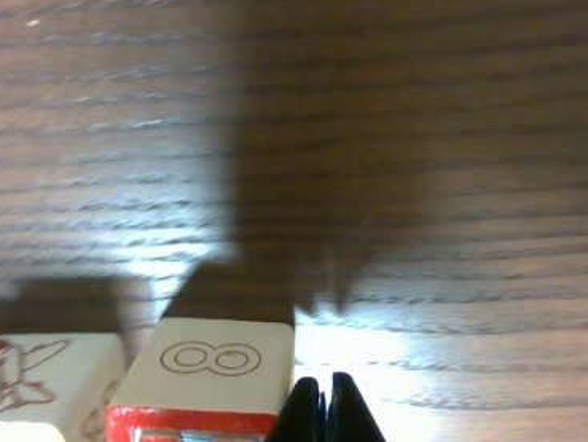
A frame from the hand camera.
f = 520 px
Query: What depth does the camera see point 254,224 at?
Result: 10.6 cm.
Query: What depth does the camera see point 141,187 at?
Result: 10.5 cm.
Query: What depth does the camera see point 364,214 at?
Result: 10.4 cm.
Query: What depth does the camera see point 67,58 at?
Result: 9.9 cm.
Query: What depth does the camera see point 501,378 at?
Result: 11.4 cm.
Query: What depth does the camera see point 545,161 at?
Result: 9.9 cm.
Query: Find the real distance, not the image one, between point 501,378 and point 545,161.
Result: 5.0 cm.
